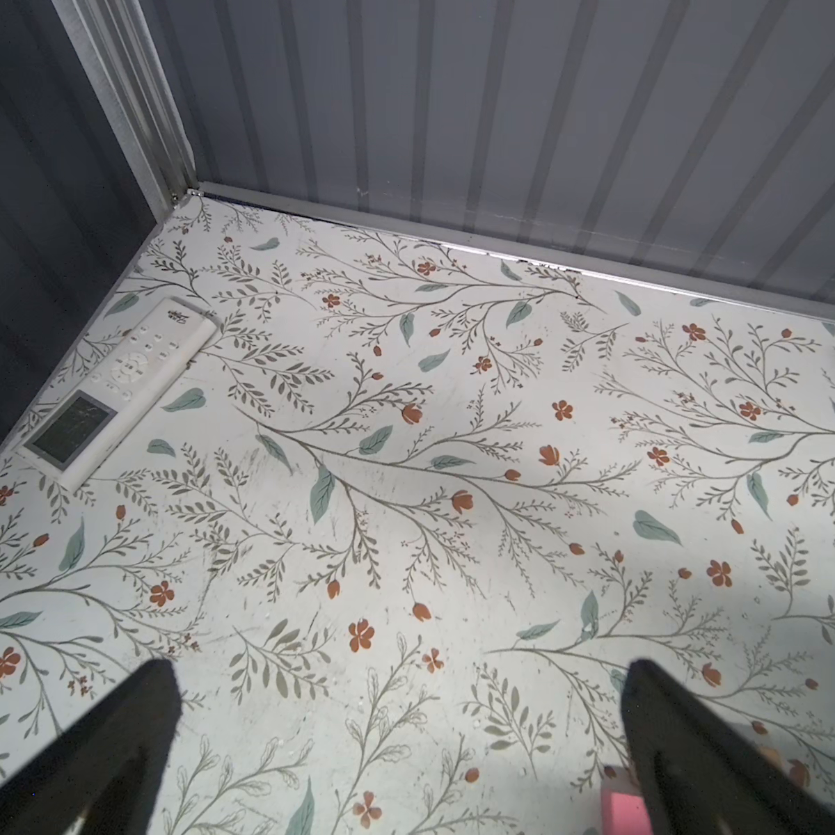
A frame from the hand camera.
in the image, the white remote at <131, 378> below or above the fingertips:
above
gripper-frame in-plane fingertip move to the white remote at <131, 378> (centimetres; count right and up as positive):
-20, -5
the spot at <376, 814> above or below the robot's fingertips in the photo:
below
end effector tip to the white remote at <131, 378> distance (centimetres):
33
